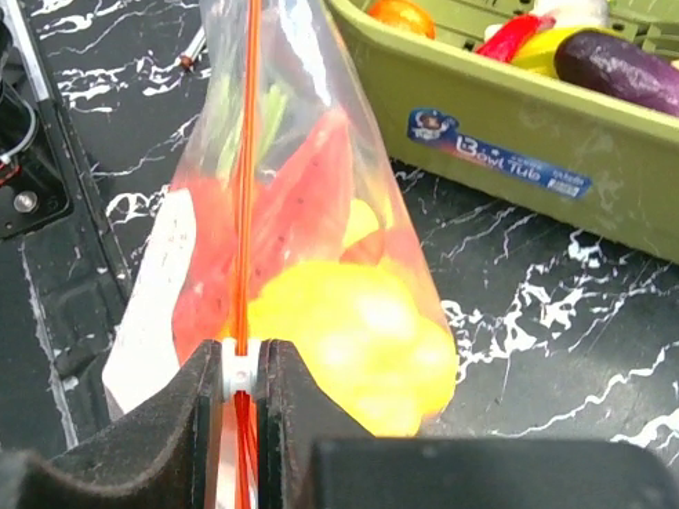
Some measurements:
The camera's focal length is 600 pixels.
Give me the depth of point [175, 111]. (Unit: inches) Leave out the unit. 20.5
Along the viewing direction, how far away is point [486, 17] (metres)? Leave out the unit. 0.521
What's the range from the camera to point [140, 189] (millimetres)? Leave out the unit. 489
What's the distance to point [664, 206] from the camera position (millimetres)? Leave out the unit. 370
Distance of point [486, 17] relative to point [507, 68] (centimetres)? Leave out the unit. 22.7
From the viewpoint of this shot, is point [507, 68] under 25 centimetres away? no
